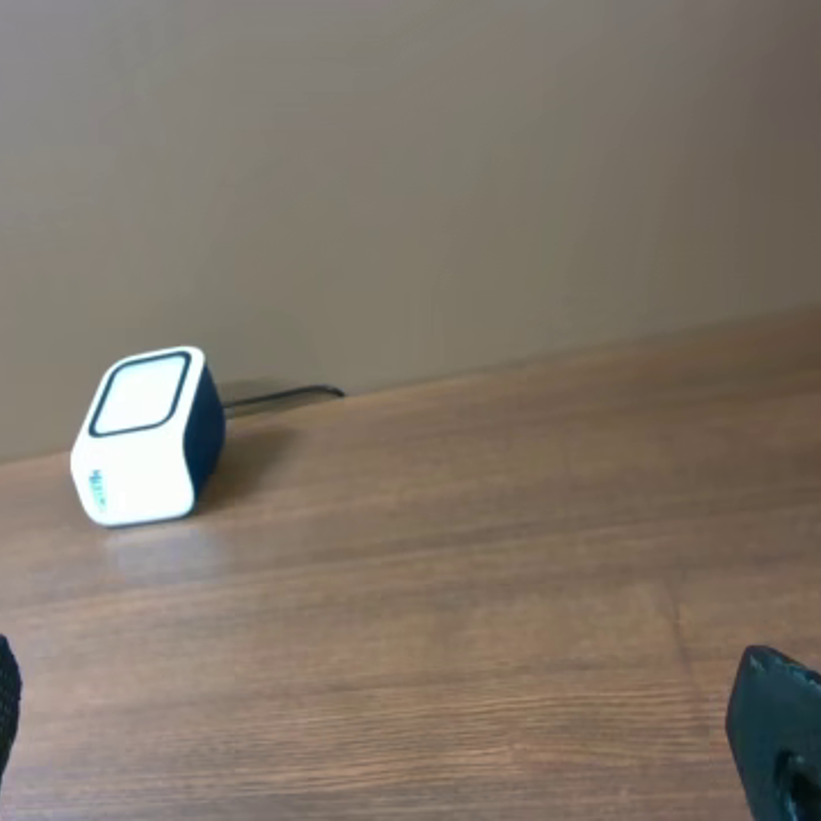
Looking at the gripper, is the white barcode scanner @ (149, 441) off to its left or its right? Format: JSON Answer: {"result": "left"}
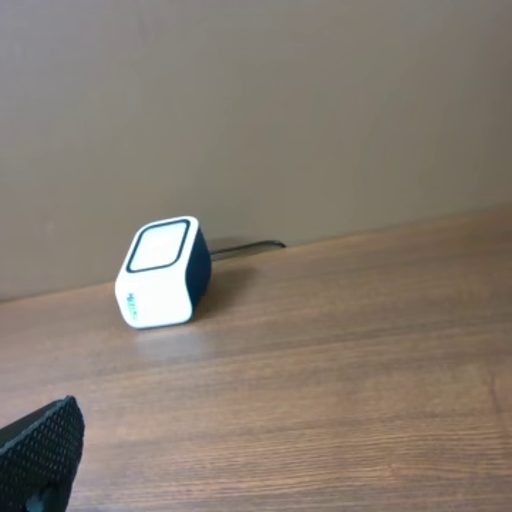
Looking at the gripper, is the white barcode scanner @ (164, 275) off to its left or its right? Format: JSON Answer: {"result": "left"}
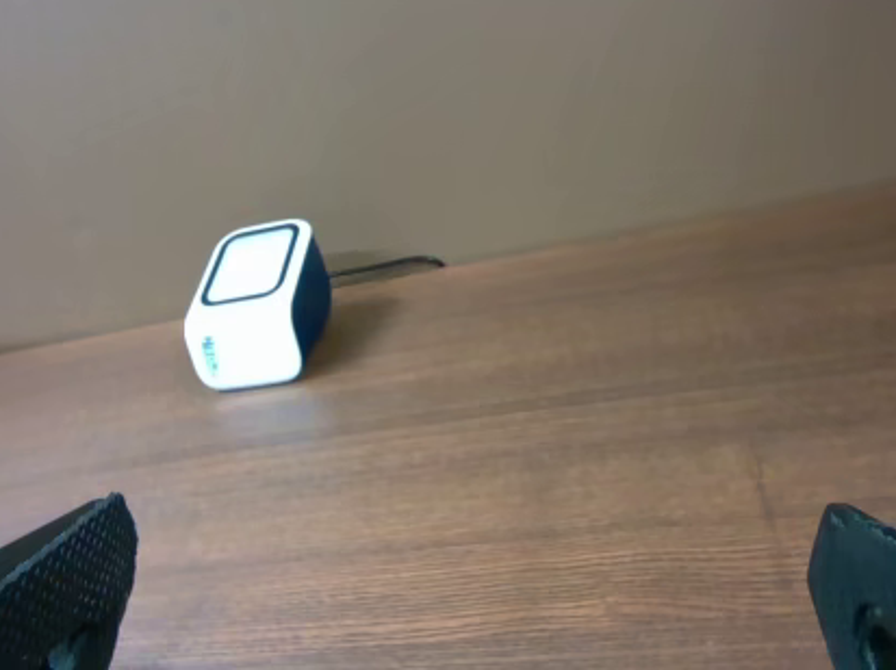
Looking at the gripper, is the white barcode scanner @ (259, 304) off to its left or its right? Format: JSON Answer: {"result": "left"}
